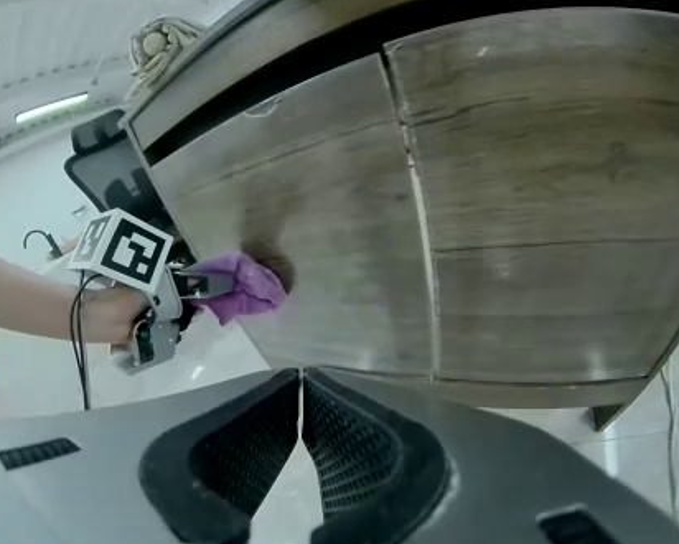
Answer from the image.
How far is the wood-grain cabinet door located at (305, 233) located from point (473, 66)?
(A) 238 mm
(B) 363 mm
(A) 238 mm
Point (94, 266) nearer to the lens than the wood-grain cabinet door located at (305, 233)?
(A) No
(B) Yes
(B) Yes
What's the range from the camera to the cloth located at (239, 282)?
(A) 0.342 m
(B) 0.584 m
(A) 0.342 m
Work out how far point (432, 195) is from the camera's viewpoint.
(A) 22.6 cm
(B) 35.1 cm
(A) 22.6 cm
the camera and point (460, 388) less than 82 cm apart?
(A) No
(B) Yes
(B) Yes
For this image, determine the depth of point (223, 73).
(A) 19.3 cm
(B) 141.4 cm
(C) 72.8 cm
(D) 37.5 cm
(A) 19.3 cm
